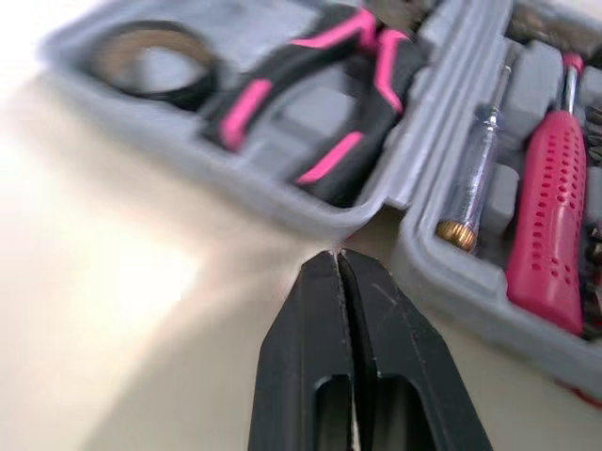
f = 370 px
[request] Tell me by how much the point at x=565, y=371 is farther from the camera than the point at x=361, y=321. (Unit: inches) Return JSON.
[reply] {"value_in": 1.4}
[request] What's the 3D distance the point at x=439, y=126 to the slim tester screwdriver near x=475, y=179? (Unit: inches) Return JSON.
[reply] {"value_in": 0.9}
[request] At what distance from the camera does the slim tester screwdriver near x=475, y=179 appear? (Unit: inches) Return JSON.
[reply] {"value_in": 5.0}
[request] From where this photo was taken, how far away is the point at x=563, y=204? (Unit: inches) Return JSON.
[reply] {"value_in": 4.9}
[request] Distance from camera: which is greater, the point at x=365, y=272 or the point at x=325, y=209? Return JSON.
[reply] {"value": "point at x=325, y=209"}
[request] What's the straight distance from the point at x=361, y=321 over to the point at x=365, y=272? (Unit: inches) Return JSON.
[reply] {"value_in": 0.7}
[request] the depth at the point at x=467, y=254? (Unit: inches) Return JSON.
[reply] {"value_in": 4.5}
